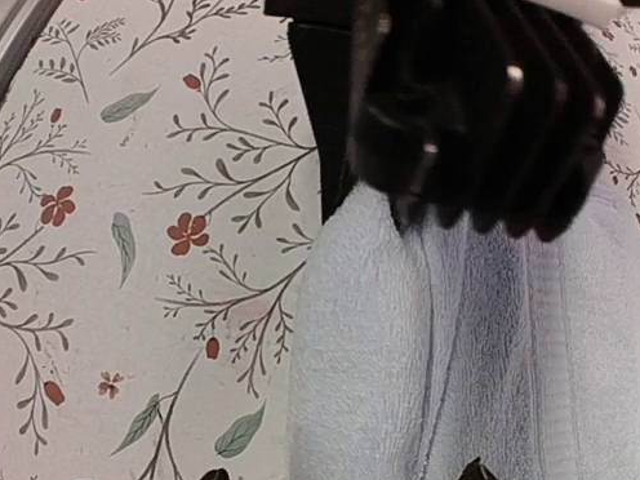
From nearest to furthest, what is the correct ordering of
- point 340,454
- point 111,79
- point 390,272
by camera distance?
point 340,454 → point 390,272 → point 111,79

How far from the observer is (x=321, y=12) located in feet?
0.340

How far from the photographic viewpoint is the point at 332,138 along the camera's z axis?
0.434 ft

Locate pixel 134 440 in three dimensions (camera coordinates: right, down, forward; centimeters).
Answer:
(-7.3, 7.7, 14.8)

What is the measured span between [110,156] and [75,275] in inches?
2.17

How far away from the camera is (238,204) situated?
0.184 meters

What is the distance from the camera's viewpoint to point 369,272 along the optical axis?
13.8 cm

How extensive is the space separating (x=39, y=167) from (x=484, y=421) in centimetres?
22.4

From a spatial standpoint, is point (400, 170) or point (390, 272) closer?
point (400, 170)

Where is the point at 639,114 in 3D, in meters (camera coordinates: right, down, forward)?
(0.233, -0.097, 0.256)

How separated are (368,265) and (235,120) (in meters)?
0.102

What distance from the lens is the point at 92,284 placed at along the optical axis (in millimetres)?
164

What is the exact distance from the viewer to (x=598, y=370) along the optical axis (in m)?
0.170

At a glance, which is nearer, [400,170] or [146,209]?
[400,170]

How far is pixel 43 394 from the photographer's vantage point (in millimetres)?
147

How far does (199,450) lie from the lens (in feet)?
0.497

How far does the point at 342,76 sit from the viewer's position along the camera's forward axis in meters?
0.117

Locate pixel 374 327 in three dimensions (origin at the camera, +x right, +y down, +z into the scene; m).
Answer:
(0.017, 0.027, 0.133)

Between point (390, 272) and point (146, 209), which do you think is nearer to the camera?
point (390, 272)

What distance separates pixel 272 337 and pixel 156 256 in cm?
5.8

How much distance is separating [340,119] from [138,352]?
0.378 ft

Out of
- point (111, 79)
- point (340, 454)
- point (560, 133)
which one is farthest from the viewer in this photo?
point (111, 79)

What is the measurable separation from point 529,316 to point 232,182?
0.468 ft
